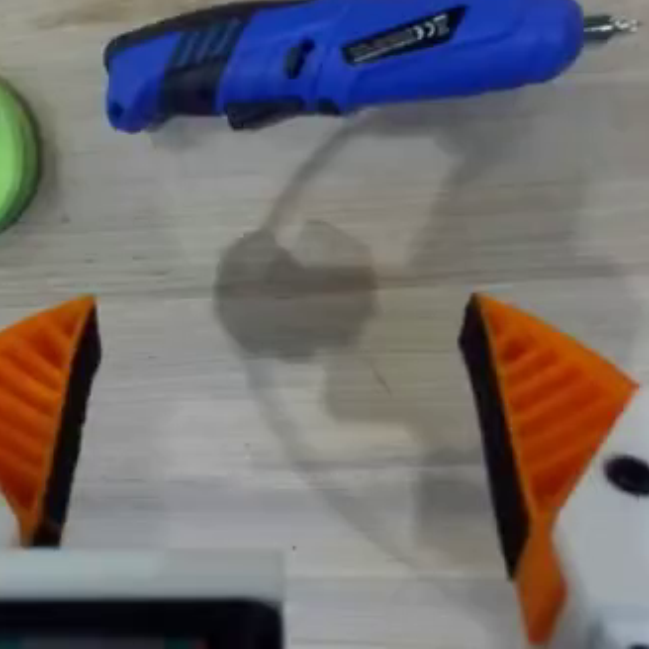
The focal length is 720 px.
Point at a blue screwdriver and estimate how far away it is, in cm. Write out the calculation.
Position in the image: (341, 52)
Edge pixels: (109, 84), (582, 12)
Apparent size = √((582 - 109)² + (84 - 12)²) = 478 px
Actual size ≈ 19.5 cm
Depth = focal length × actual size / apparent size = 720 × 19.5 / 478 = 29.4 cm
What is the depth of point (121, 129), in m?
0.33
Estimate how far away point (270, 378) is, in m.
0.36
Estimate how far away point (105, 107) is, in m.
0.33
